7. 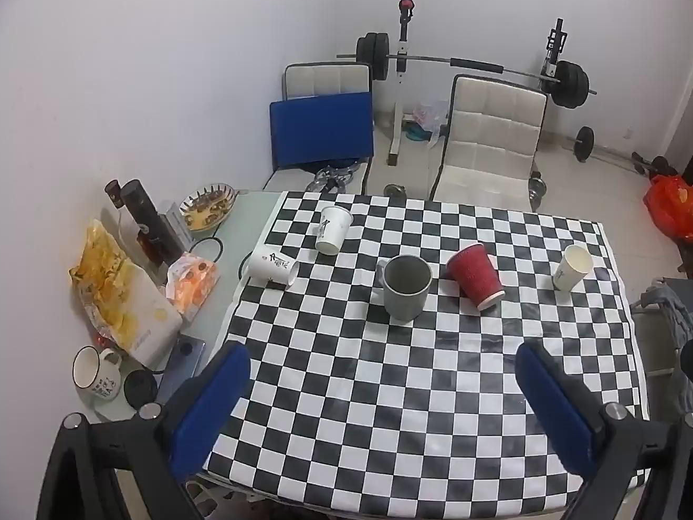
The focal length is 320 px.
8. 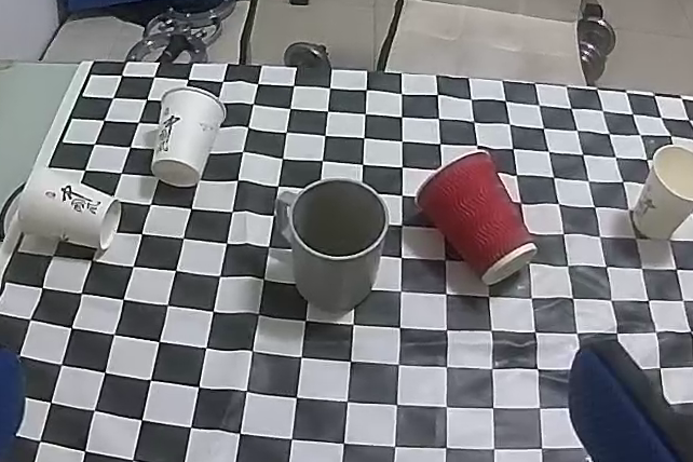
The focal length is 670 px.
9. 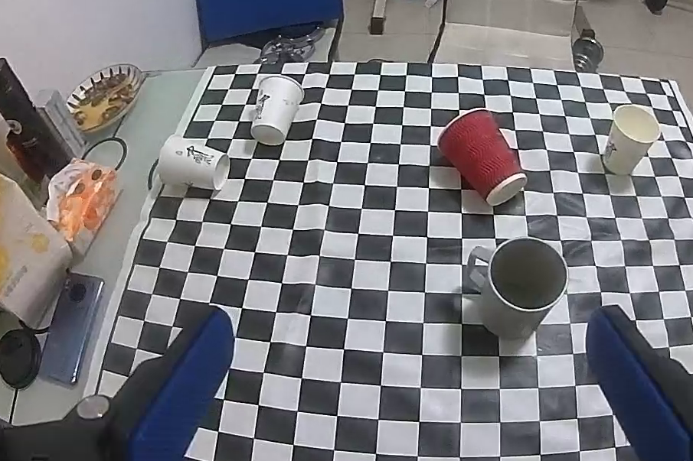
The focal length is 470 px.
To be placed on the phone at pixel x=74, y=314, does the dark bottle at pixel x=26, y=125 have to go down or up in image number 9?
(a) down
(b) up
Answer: a
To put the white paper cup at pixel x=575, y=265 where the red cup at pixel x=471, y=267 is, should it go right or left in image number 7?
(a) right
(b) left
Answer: b
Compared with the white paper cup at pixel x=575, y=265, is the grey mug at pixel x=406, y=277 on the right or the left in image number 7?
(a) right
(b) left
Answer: b
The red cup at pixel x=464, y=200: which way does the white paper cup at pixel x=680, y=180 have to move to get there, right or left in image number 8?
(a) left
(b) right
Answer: a
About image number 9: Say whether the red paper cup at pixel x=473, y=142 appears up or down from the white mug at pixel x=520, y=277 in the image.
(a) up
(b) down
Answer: a
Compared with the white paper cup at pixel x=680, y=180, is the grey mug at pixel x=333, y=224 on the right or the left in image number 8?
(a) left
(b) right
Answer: a
